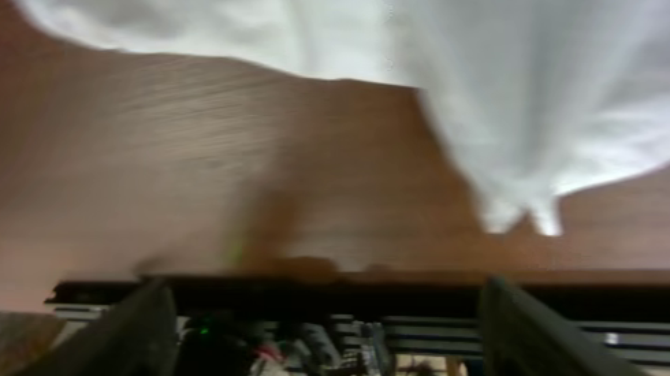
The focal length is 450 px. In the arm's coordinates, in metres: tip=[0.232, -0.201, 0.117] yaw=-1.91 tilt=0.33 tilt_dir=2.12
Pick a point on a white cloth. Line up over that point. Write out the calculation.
White cloth: at (565, 10)
Going straight down, the gripper lands at: (393, 34)
Error right in the image ≈ 0.064 m
Error up in the image ≈ 0.018 m
Image right, in the arm's axes = (cos(yaw), sin(yaw)) = (cos(-1.91), sin(-1.91)) = (-0.333, -0.943)
Image up, in the arm's axes = (-sin(yaw), cos(yaw)) = (0.943, -0.333)
Move = error right × image right + error up × image up = 0.064 × (-0.333, -0.943) + 0.018 × (0.943, -0.333) = (-0.004, -0.066) m
Target = tip + move = (0.232, -0.201) + (-0.004, -0.066) = (0.228, -0.267) m
Length of the move = √((-0.004)² + (-0.066)²) = 0.066 m
Lined up to begin with (within 0.02 m)? 0.066 ≥ 0.02, so no
